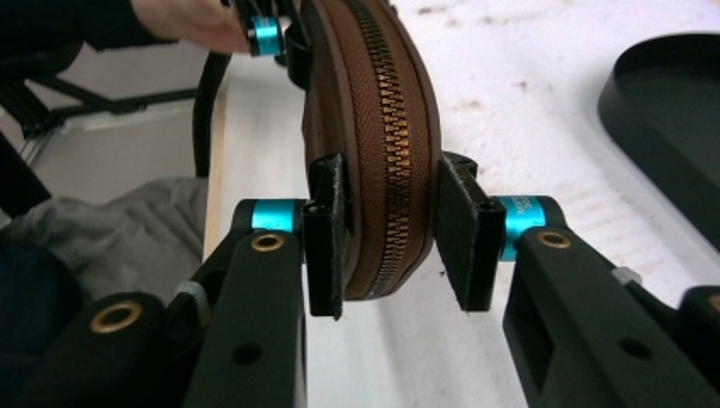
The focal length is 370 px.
Input: Distance from camera: which is greater, the spot at <408, 283> or the pouch located at <374, 128>?
Output: the spot at <408, 283>
Input: Between the spot at <33, 252> and the spot at <218, 221>, which is at greater depth?
Output: the spot at <33, 252>
Input: For the spot at <552, 140> and the spot at <330, 264>, which is farther from the camera?
Output: the spot at <552, 140>
Input: Of the spot at <274, 184> and the spot at <528, 80>, which has the smaller depth?
Output: the spot at <274, 184>
